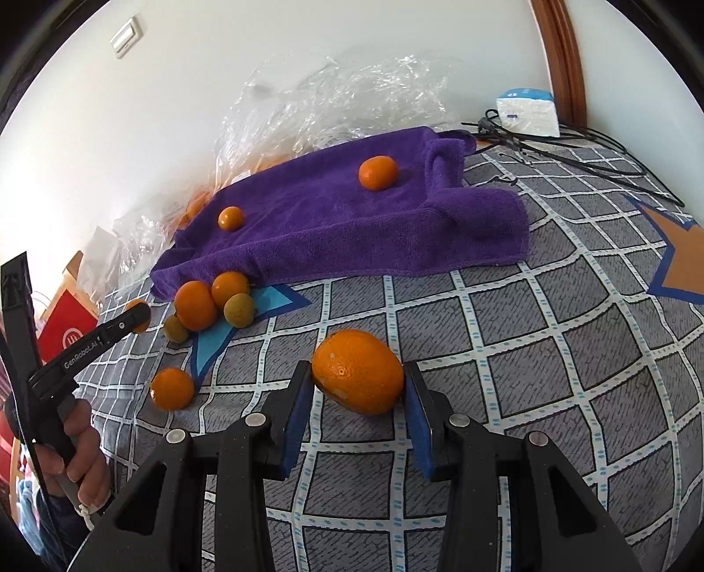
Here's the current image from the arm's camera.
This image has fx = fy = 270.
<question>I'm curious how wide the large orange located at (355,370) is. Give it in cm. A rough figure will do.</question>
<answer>Roughly 4 centimeters</answer>
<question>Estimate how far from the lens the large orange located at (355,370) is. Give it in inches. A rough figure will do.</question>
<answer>Roughly 4 inches</answer>
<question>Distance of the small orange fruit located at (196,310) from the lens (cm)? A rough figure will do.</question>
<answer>Roughly 19 centimeters</answer>
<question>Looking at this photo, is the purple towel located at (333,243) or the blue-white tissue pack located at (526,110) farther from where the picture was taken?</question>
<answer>The blue-white tissue pack</answer>
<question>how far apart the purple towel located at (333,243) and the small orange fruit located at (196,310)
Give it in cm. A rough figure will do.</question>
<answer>Roughly 12 centimeters</answer>
